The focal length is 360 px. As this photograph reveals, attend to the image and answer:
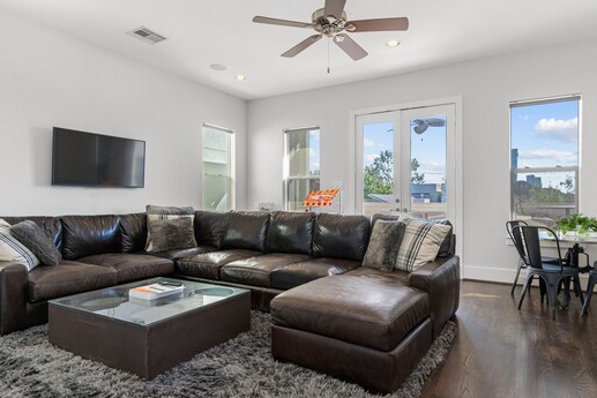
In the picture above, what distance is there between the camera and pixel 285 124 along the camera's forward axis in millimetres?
6269

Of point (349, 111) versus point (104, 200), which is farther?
point (349, 111)

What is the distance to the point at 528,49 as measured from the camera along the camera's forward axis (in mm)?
4253

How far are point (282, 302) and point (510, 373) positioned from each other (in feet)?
4.75

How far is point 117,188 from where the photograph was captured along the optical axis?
15.2 feet

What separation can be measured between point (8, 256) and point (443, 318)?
341cm

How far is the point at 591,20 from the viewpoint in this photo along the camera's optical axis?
3.52 metres

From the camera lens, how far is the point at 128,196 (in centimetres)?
478

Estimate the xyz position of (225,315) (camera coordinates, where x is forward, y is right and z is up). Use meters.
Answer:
(2.53, -0.50, -0.81)

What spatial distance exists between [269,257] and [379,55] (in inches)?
114

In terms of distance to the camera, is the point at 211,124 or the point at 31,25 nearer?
the point at 31,25

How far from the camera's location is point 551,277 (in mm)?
3176

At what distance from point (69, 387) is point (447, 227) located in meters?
2.79

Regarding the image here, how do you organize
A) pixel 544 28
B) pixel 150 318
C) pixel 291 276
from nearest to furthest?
pixel 150 318
pixel 291 276
pixel 544 28

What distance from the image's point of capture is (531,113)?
4.36 meters

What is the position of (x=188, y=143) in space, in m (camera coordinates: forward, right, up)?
(5.60, -1.68, 0.85)

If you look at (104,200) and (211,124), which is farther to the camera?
(211,124)

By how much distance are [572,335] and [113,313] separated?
3277 mm

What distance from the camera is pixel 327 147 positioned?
19.1 ft

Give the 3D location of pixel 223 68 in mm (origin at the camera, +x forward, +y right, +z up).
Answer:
(5082, -1043, 1830)

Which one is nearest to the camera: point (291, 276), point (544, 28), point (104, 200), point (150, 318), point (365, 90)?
point (150, 318)

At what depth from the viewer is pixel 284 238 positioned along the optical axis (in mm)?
3956

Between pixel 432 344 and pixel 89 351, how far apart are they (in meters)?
2.23
